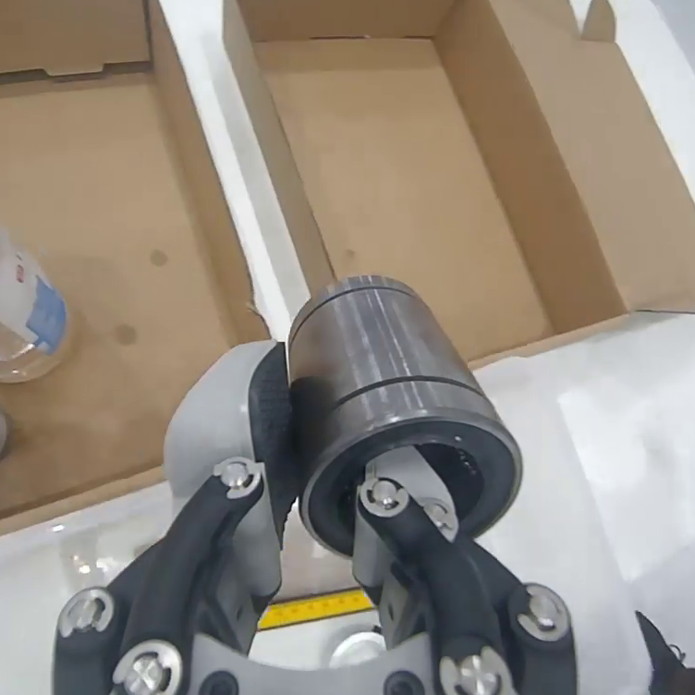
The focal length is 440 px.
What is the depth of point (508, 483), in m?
0.110
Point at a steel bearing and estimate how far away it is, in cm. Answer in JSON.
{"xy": [390, 362], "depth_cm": 11.1}
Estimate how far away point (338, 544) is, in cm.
11.8
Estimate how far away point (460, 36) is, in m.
0.377
